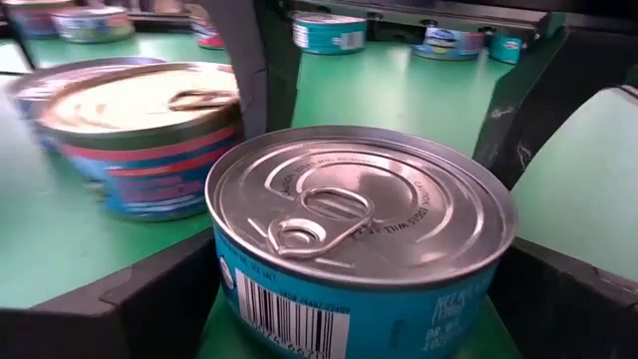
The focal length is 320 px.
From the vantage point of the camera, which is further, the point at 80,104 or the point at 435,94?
the point at 435,94

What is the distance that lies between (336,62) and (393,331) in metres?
0.325

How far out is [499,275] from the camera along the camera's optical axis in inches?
3.60

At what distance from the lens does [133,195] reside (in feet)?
0.412

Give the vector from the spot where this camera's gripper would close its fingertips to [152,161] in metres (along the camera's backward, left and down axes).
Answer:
(-0.008, 0.072, -0.027)

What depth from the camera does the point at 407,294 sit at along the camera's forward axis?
2.36 inches

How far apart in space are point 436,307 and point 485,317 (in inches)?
1.97

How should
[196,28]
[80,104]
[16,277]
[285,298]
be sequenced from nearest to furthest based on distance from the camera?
[285,298] → [16,277] → [80,104] → [196,28]

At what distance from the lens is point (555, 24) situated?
0.088m

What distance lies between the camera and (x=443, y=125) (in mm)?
217

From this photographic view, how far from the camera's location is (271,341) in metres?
0.076

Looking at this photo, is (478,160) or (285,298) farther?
(478,160)

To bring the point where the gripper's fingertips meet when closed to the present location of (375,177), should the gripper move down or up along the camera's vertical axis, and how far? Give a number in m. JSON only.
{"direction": "up", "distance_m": 0.021}

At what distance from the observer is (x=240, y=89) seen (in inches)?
4.54

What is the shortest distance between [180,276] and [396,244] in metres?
0.051

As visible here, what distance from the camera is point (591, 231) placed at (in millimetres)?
135

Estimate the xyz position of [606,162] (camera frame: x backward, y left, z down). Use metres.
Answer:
(-0.182, -0.162, -0.012)

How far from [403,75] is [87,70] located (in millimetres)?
255

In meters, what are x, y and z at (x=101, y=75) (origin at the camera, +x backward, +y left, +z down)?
(-0.156, 0.108, -0.053)

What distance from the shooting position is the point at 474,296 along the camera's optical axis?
0.228 feet

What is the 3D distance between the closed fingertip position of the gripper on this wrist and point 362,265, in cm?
4.7

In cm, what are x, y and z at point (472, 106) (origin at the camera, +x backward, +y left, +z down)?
(-24.5, -11.5, -5.8)

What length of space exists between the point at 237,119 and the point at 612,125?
9.97 inches

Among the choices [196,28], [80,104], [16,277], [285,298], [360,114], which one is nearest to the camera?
[285,298]

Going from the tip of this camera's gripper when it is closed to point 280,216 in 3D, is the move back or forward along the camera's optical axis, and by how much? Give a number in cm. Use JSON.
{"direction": "back", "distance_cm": 3.5}

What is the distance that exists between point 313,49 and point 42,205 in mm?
298
